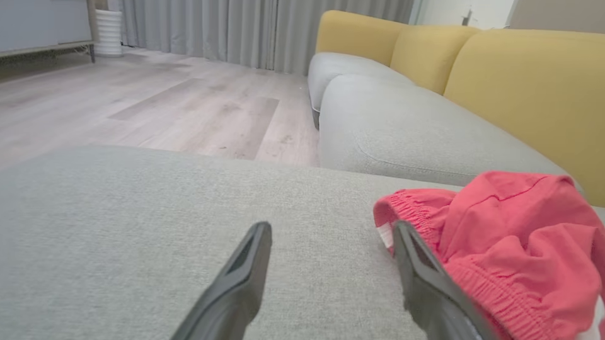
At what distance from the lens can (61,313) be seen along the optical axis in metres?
0.177

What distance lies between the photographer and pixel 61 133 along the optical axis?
130.2 cm

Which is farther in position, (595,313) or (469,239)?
(469,239)

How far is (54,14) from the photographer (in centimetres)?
210.2

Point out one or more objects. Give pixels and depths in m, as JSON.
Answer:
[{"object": "garment", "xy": [526, 262], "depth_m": 0.154}]

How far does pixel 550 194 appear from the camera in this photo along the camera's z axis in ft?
0.658

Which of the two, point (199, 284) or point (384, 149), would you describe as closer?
point (199, 284)

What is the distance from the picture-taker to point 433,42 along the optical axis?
5.844ft

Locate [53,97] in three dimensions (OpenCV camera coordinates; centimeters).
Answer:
(-126.8, -36.7, 169.0)

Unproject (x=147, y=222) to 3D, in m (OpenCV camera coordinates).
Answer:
(-0.127, 0.044, 0.262)

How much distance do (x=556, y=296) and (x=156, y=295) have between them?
9.12 inches

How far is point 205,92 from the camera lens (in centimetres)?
222.6

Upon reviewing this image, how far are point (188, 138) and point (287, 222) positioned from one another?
1280 millimetres

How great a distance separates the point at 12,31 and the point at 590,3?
2748mm

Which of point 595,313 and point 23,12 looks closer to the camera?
point 595,313

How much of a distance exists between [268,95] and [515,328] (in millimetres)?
2403

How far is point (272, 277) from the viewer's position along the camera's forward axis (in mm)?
215

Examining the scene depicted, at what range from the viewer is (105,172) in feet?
1.123
